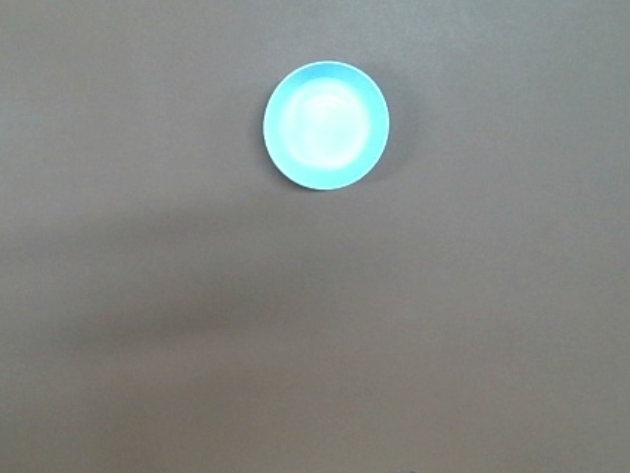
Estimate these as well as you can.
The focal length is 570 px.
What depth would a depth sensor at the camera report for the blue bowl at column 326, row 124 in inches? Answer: around 23.2 inches
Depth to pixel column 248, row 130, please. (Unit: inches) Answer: around 23.5 inches
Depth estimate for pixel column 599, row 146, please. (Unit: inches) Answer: around 23.9 inches
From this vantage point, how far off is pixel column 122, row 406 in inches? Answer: around 26.0 inches
